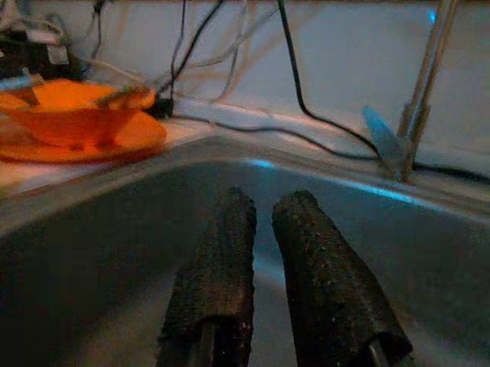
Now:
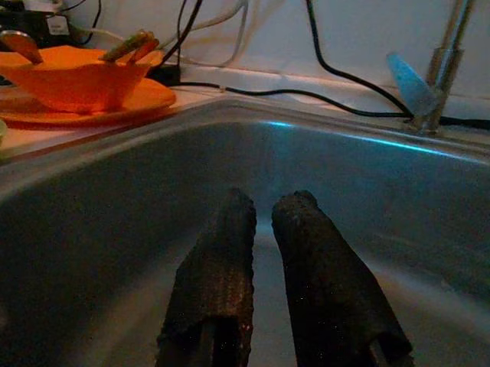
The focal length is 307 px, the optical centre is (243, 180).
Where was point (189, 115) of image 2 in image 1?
[178, 152]
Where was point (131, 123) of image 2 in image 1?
[122, 160]
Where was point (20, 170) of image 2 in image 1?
[13, 211]
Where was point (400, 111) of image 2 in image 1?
[376, 155]
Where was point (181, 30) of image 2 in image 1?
[175, 69]
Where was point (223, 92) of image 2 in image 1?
[213, 127]
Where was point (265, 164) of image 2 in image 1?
hidden
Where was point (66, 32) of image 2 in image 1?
[66, 62]
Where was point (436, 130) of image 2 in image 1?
[407, 177]
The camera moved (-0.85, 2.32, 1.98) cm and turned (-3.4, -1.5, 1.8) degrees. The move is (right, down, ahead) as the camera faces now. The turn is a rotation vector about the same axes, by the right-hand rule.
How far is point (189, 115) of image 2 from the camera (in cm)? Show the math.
Same point in image 1: (178, 152)
Lens distortion: small
Corrected for the turn = (178, 152) rotated by (3.4, 1.5, -1.8) degrees = (185, 136)
Shift in y = 136 - 115 = 21 px
Pixels from centre = 136 - 180 = -44 px
Depth = (focal length * move down - pixels from centre * move ahead) / shift = (307 * 2.32 - (-44) * 1.98) / 21 = (712.24 - (-87.12)) / 21 = 799.36 / 21 = 38.1 cm
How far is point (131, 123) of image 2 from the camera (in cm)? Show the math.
Same point in image 1: (122, 160)
Lens distortion: small
Corrected for the turn = (122, 160) rotated by (3.4, 1.5, -1.8) degrees = (130, 146)
Shift in y = 146 - 123 = 23 px
Pixels from centre = 146 - 180 = -34 px
Depth = (focal length * move down - pixels from centre * move ahead) / shift = (307 * 2.32 - (-34) * 1.98) / 23 = (712.24 - (-67.32)) / 23 = 779.56 / 23 = 33.9 cm
